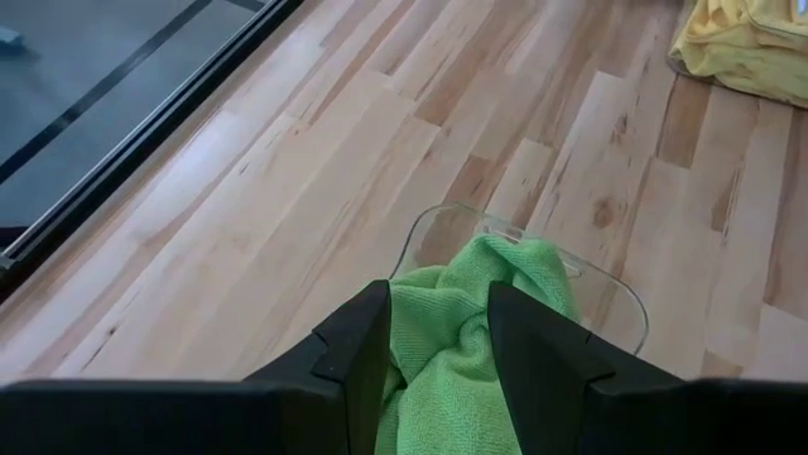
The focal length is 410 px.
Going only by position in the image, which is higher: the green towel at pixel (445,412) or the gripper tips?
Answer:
the gripper tips
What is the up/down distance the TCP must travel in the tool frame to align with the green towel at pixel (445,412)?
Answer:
0.126 meters down
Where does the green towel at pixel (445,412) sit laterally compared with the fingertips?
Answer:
0.012 meters right
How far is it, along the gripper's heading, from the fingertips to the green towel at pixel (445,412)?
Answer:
0.092 meters
